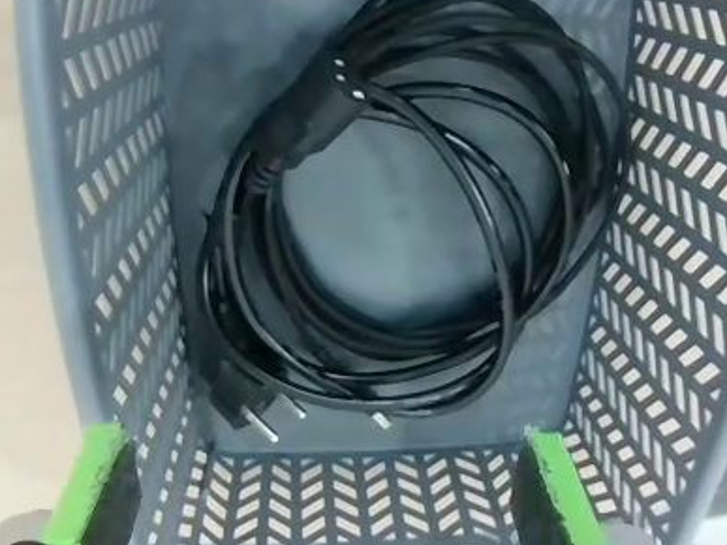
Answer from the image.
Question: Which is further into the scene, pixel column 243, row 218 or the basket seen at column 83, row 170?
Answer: pixel column 243, row 218

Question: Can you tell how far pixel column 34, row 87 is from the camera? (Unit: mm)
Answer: 150 mm

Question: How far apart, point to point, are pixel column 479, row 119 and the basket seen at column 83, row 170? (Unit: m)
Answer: 0.17 m

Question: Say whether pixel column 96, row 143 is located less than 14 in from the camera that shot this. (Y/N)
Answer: Y

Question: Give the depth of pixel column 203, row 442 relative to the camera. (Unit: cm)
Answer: 35 cm

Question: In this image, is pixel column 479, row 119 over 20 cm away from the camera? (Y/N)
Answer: Y

